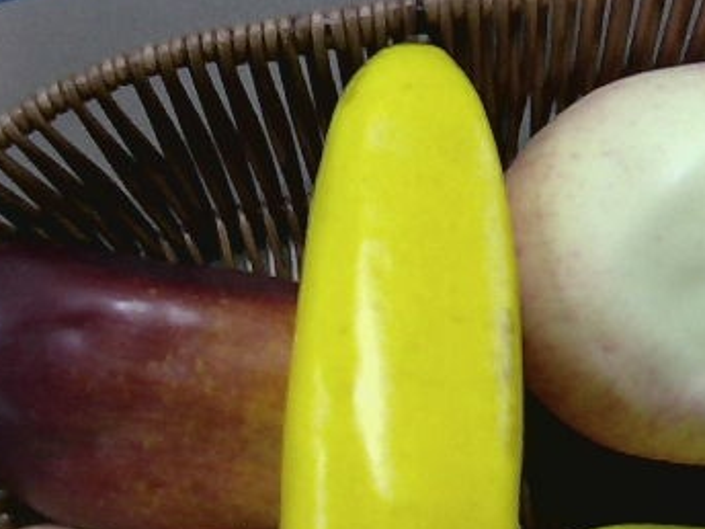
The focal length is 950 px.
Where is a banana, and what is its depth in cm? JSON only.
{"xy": [404, 380], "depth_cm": 14.4}
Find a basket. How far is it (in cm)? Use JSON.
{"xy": [177, 152], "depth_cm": 22.3}
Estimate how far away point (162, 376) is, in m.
0.184
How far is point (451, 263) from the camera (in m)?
0.150
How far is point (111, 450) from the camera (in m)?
0.186
